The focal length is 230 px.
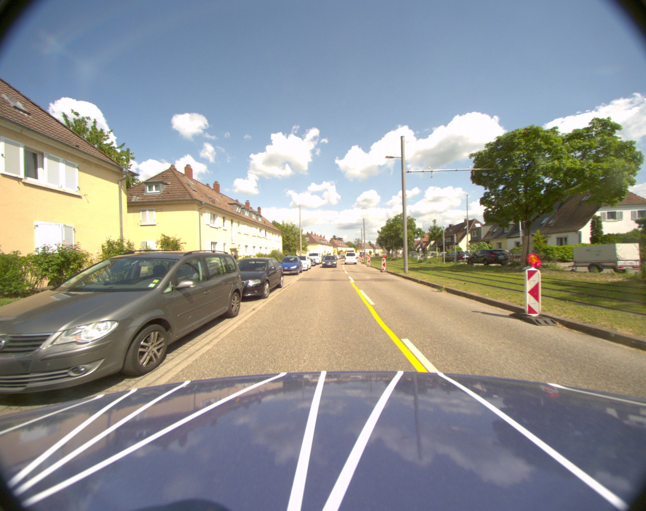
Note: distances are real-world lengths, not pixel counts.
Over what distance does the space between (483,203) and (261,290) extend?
21.9 metres

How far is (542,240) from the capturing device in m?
31.2

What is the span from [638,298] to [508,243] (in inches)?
1473

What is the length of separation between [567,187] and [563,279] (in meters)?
11.6

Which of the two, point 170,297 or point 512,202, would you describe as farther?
point 512,202

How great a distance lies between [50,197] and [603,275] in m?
25.2

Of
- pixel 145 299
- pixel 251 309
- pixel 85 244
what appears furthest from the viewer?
pixel 85 244

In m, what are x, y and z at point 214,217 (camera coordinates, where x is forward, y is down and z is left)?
(23.31, -4.15, 11.28)

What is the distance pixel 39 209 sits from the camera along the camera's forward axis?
903cm

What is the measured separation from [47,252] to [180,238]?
1292 cm

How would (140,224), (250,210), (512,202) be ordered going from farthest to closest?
1. (250,210)
2. (140,224)
3. (512,202)

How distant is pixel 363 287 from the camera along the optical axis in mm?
10843

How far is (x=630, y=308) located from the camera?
5861 mm

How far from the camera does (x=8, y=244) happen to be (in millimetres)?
8139

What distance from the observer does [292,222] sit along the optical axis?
5926 cm

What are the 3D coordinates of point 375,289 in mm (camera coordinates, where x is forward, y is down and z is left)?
(10302, 1410, -2337)

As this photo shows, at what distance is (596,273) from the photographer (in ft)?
37.7

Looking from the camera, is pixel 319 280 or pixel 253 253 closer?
pixel 319 280

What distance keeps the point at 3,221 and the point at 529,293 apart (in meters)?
16.4

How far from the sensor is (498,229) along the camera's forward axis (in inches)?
1625

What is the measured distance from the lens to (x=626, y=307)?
5982mm

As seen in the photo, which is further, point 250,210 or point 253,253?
point 250,210

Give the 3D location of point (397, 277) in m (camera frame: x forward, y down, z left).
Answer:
(14.96, 1.27, -4.84)
